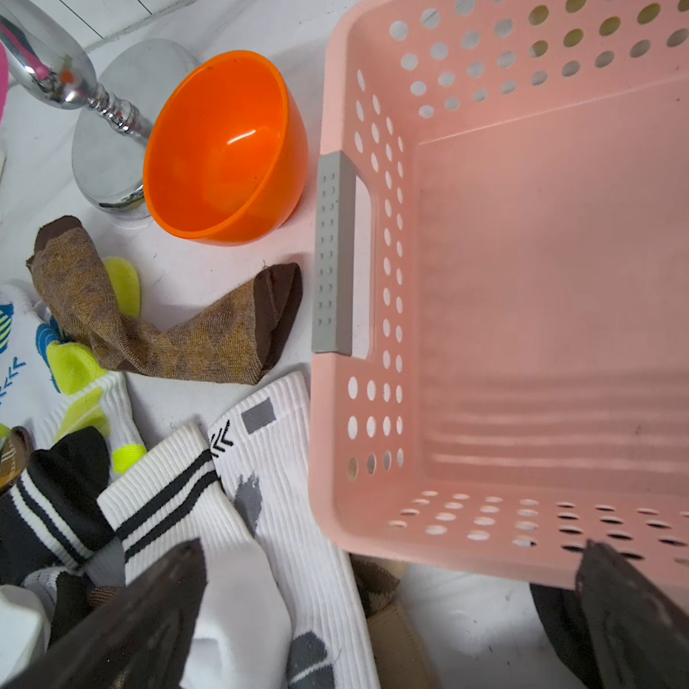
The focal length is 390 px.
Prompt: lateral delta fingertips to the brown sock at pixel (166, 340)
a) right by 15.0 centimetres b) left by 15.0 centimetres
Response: b

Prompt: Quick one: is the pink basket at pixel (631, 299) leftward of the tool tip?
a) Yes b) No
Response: b

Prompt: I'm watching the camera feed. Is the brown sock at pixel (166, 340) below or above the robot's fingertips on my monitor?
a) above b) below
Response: a

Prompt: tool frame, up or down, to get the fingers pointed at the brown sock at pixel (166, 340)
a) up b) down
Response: b

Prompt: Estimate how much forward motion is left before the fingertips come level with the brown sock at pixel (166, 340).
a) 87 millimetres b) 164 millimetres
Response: b

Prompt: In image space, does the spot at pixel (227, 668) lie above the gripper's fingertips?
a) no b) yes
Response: a

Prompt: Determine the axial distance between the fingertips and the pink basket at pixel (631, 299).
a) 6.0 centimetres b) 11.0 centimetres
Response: b

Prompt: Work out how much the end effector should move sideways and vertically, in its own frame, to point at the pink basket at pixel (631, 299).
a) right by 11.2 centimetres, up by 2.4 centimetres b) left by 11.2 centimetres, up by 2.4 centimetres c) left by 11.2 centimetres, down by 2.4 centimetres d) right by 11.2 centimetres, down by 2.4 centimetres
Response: a

